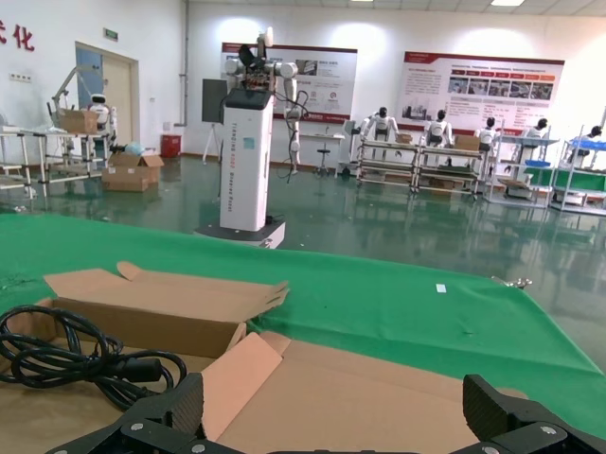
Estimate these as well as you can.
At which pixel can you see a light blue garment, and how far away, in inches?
not visible
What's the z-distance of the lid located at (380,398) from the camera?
15.4 inches
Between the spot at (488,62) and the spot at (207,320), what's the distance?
269.6 inches
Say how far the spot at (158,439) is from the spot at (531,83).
284.1 inches
